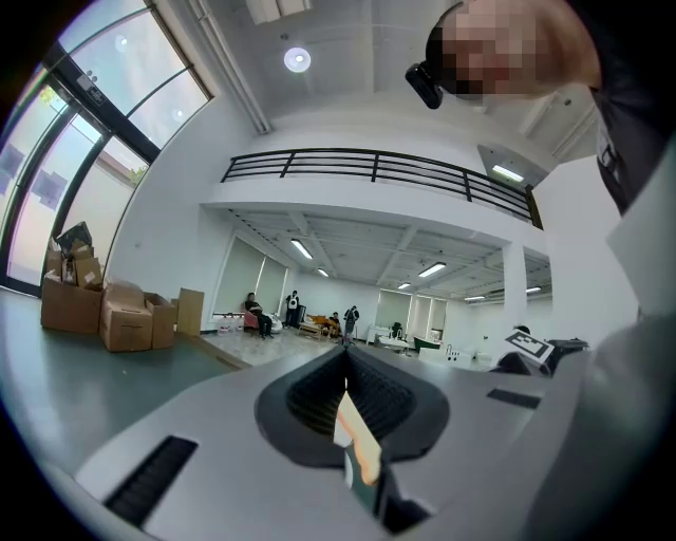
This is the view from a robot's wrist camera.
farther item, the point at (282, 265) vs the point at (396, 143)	The point at (282, 265).
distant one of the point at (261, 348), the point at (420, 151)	The point at (261, 348).
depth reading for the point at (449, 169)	215 centimeters.
